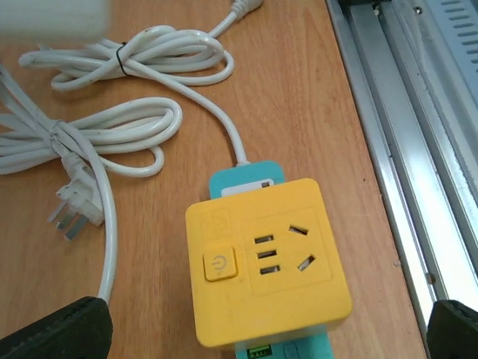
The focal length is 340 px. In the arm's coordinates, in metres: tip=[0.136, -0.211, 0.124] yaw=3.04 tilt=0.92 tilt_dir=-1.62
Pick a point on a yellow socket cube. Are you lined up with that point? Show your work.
Yellow socket cube: pixel (265, 262)
Going straight down, the gripper lands at: (276, 330)
Gap right in the image: about -0.004 m
Gap up in the image: about 0.025 m
Image right, in the arm's axes = (cos(yaw), sin(yaw)) = (cos(3.04), sin(3.04)) = (-0.995, 0.101)
Image up, in the arm's axes = (-sin(yaw), cos(yaw)) = (-0.101, -0.995)
Move = gap right * image right + gap up * image up = -0.004 * (-0.995, 0.101) + 0.025 * (-0.101, -0.995) = (0.001, -0.025) m
Target = tip + move = (0.136, -0.211) + (0.001, -0.025) = (0.137, -0.236) m
Distance to move = sqrt(0.001^2 + (-0.025)^2) = 0.025 m
Lined up (within 0.02 m)? 0.025 >= 0.02, so no
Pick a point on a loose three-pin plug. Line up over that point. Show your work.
Loose three-pin plug: pixel (74, 205)
Going straight down, the gripper lands at: (276, 330)
Gap right in the image: about -0.134 m
Gap up in the image: about 0.081 m
Image right, in the arm's axes = (cos(yaw), sin(yaw)) = (cos(3.04), sin(3.04)) = (-0.995, 0.101)
Image up, in the arm's axes = (-sin(yaw), cos(yaw)) = (-0.101, -0.995)
Move = gap right * image right + gap up * image up = -0.134 * (-0.995, 0.101) + 0.081 * (-0.101, -0.995) = (0.125, -0.094) m
Target = tip + move = (0.136, -0.211) + (0.125, -0.094) = (0.261, -0.305) m
Distance to move = sqrt(0.125^2 + (-0.094)^2) = 0.156 m
Lined up before moving (within 0.02 m)? 0.156 >= 0.02, so no
